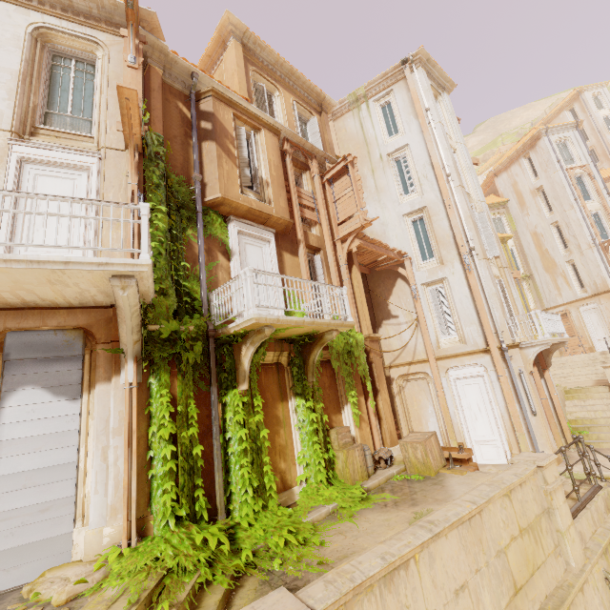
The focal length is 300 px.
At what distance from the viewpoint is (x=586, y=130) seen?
1786 inches

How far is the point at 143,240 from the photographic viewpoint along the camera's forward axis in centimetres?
516

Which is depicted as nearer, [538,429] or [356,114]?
[538,429]

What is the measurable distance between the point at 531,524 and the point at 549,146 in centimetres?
3573

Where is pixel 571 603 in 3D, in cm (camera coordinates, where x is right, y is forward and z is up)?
(376, 430, -421)

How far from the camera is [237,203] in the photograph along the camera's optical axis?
8.98 m

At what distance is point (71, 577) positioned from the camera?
4.55 metres

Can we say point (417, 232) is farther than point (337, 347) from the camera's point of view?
Yes

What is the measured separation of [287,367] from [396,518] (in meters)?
4.43

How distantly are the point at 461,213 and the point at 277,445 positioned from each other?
42.1 ft

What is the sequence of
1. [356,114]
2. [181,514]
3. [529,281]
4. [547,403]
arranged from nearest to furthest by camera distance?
[181,514]
[547,403]
[356,114]
[529,281]

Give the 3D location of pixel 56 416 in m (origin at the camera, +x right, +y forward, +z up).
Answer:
(-4.59, 5.64, -2.05)

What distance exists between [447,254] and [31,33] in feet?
52.1

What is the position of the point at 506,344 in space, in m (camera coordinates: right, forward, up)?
(8.22, 12.43, -1.61)

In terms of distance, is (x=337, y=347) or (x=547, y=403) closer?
(x=337, y=347)

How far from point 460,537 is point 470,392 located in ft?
36.0

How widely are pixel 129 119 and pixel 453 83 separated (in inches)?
786

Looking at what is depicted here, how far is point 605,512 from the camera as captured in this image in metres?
6.04

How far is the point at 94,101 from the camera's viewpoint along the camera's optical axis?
26.0ft

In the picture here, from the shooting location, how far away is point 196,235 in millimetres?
8344

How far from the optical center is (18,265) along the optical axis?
436cm

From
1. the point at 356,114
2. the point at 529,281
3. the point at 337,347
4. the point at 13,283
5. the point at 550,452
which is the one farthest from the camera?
the point at 529,281

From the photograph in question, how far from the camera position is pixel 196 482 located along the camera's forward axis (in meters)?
6.16
